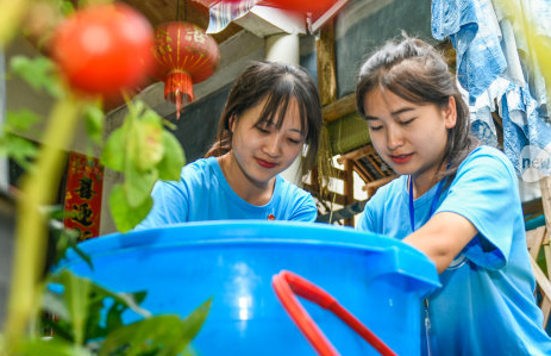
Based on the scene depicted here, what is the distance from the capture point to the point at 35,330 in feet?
1.41

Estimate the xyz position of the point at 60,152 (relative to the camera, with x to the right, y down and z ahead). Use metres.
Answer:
(-0.07, -0.01, 0.22)

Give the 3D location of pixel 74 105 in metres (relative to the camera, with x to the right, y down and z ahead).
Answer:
(-0.07, -0.03, 0.23)

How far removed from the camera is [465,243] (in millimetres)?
1167

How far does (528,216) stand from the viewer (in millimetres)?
3762

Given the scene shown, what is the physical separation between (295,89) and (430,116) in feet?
1.23

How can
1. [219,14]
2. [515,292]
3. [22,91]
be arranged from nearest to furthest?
[515,292] → [219,14] → [22,91]

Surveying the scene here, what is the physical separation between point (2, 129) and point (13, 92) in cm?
495

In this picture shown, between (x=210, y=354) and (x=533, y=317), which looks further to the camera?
(x=533, y=317)

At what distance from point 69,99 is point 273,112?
1.50 meters

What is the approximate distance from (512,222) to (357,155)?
2600mm

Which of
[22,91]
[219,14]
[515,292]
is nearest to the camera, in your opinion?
[515,292]

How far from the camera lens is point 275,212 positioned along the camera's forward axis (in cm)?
175

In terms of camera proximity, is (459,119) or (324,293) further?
(459,119)

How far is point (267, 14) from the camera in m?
3.82

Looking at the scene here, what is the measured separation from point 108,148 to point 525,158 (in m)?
2.35

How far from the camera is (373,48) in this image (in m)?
3.64

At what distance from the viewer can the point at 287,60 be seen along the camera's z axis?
3924 millimetres

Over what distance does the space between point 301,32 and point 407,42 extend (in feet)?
7.79

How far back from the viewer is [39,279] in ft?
1.23

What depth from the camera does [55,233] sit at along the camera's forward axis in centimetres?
43

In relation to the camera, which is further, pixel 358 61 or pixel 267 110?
pixel 358 61

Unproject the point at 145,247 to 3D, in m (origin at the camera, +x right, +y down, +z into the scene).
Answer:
(-0.12, 0.06, 0.64)
